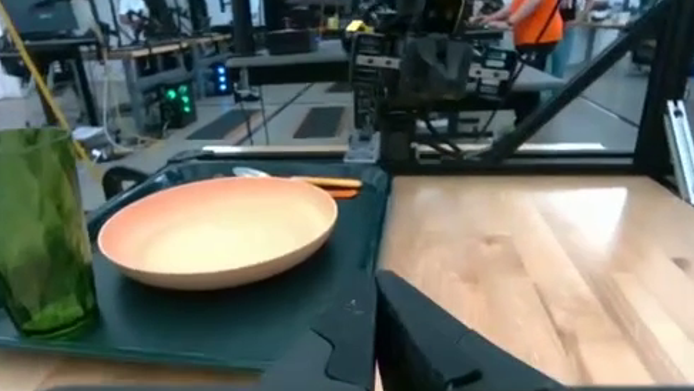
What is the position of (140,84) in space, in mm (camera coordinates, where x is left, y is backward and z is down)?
(1944, -4314, -1035)

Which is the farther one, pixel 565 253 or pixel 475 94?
pixel 475 94

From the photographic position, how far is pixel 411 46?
20.02 inches

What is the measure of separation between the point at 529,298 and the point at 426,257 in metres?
0.115

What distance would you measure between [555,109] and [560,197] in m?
0.153

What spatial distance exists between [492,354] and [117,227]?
20.63 inches

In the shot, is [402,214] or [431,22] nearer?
[431,22]

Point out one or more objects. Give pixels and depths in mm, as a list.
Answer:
- tray (230, 321): 394 mm
- plate (220, 227): 569 mm
- cup (16, 227): 335 mm

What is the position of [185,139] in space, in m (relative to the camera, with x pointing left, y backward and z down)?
(1.436, -4.088, -0.498)

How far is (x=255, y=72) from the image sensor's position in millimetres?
1179

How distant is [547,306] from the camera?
0.398m

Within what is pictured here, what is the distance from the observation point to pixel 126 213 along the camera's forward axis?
0.530 metres

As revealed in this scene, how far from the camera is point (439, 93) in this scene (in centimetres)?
49.9

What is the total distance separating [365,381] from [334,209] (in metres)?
0.461

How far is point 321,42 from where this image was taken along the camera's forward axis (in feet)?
4.105

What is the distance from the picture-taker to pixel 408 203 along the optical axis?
0.631 metres

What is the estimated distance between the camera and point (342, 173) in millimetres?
712

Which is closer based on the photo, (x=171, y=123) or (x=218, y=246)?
(x=218, y=246)
